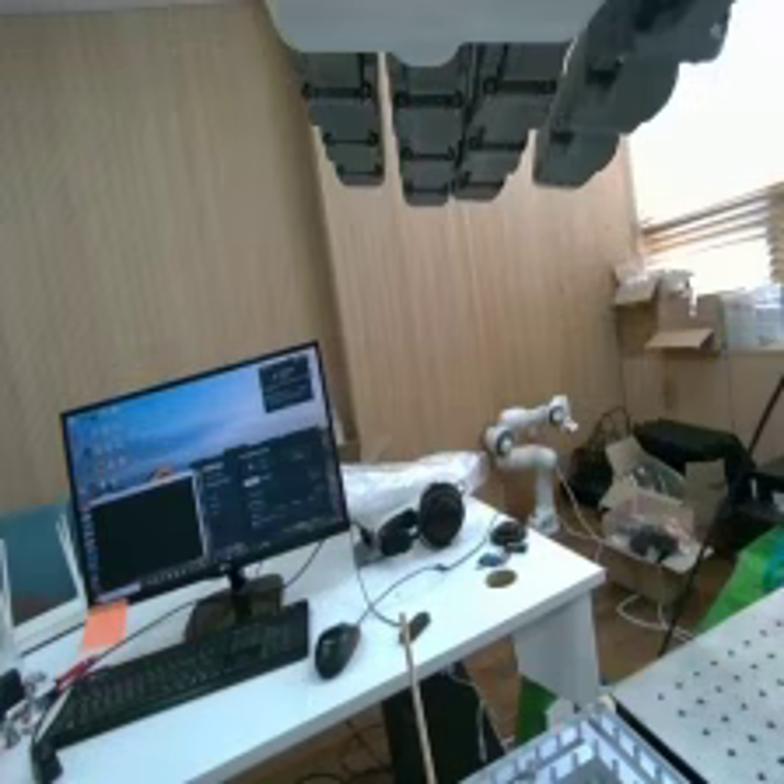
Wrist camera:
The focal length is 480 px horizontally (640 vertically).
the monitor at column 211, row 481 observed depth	1.01 m
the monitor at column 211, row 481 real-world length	0.54 m
